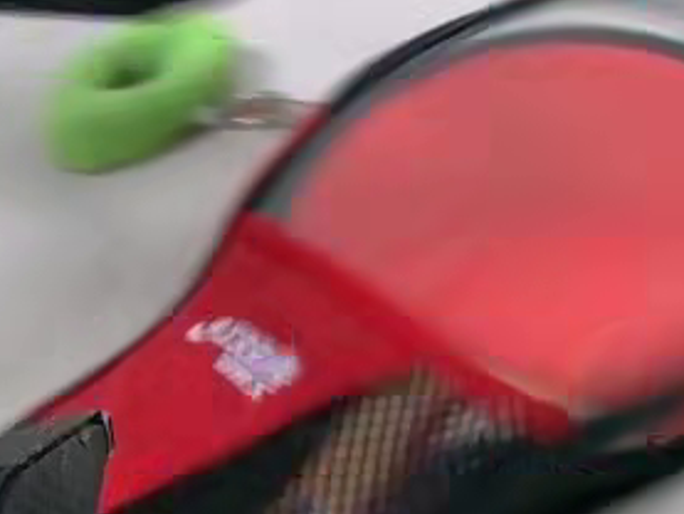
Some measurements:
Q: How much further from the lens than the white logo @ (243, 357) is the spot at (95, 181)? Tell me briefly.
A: 6.8 centimetres more distance.
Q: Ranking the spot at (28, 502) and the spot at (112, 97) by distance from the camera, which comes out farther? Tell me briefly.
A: Farther: the spot at (112, 97)
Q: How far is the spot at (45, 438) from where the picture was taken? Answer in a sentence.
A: The spot at (45, 438) sits about 8.9 centimetres away.
